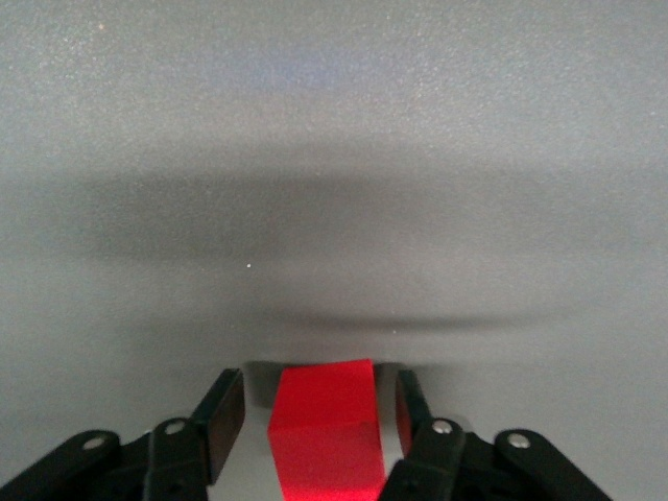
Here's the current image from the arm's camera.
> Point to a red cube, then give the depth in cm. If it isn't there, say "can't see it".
x=325, y=419, 12.7 centimetres
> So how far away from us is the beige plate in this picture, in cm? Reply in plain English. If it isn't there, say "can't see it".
can't see it
